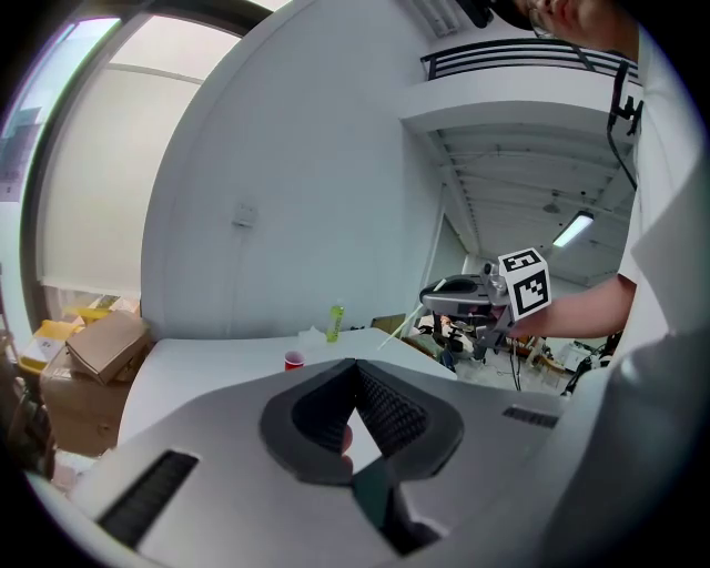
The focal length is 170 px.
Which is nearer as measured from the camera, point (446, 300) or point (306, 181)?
point (446, 300)

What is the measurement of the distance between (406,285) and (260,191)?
4.948 ft

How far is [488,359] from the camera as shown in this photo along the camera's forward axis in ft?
10.989

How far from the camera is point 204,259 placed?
497 mm

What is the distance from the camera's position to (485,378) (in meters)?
2.610

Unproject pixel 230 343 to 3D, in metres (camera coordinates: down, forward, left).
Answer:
(0.234, 0.535, 0.482)

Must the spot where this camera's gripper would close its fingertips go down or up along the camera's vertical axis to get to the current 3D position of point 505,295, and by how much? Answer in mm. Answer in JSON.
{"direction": "up", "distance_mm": 35}

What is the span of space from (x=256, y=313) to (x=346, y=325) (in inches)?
24.76

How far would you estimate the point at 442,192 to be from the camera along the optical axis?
6.180ft

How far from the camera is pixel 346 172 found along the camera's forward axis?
834 millimetres

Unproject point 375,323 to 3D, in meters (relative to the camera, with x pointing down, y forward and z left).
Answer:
(0.355, 1.424, -0.171)

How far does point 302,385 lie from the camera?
0.238 feet

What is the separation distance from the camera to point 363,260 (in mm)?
1120

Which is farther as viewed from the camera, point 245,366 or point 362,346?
point 362,346

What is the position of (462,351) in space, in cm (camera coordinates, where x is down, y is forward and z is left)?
(128.8, 271.0, -199.1)

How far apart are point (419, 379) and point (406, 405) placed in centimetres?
2.1

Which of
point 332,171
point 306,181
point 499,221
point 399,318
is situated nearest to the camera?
point 306,181

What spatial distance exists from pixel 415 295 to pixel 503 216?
8.248 feet

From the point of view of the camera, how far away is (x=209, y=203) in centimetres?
45.8

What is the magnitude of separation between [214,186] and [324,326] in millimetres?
897

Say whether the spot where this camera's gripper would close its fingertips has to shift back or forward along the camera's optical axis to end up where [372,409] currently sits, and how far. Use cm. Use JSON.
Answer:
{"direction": "back", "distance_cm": 2.4}

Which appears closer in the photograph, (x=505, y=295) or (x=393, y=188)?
(x=505, y=295)

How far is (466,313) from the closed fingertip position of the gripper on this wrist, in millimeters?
198

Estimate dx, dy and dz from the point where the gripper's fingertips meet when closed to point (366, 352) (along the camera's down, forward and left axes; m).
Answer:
(0.278, 0.649, -0.043)

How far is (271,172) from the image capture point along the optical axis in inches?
22.86

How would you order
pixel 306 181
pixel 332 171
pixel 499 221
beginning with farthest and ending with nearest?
pixel 499 221, pixel 332 171, pixel 306 181

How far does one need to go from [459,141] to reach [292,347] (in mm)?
2288
